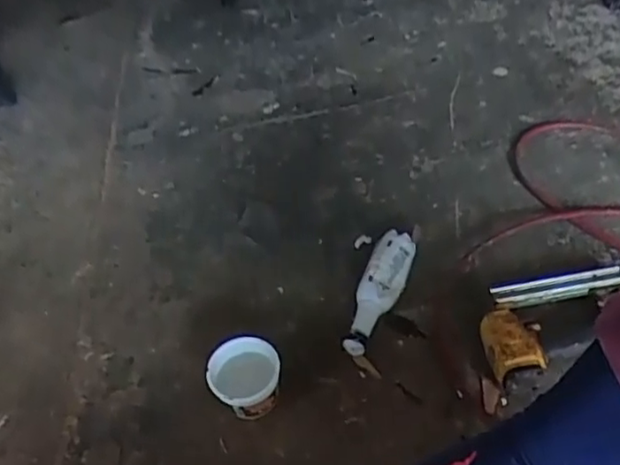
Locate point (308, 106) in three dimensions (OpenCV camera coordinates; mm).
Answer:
(-4, -260, 1305)

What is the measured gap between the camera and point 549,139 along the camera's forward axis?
113.7 cm

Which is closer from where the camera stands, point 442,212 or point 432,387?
point 432,387

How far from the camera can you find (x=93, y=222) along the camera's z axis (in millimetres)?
1179

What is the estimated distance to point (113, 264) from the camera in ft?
3.546

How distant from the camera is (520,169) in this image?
109.5 centimetres

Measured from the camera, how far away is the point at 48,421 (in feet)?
2.926

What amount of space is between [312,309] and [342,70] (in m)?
0.652

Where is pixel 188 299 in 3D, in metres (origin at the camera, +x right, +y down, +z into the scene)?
(-0.190, 0.105, 0.993)

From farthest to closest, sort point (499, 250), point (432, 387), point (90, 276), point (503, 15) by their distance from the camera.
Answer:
point (503, 15) > point (90, 276) > point (499, 250) > point (432, 387)

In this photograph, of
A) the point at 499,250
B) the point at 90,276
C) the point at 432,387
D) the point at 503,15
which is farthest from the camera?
the point at 503,15

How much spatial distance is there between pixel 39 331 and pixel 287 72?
0.804 meters

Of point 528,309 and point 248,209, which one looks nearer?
point 528,309

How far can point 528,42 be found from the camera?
1.328 m

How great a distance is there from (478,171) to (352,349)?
423 mm

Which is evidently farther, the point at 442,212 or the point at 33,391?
the point at 442,212

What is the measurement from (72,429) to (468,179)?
736 mm

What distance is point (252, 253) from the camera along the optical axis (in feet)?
3.529

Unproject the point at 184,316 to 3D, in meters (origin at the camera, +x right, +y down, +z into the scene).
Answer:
(-0.193, 0.128, 0.969)

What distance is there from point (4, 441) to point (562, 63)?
119.6cm

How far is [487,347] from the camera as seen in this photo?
841 millimetres

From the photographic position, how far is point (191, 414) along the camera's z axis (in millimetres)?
880

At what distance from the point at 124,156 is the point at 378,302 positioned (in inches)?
27.68
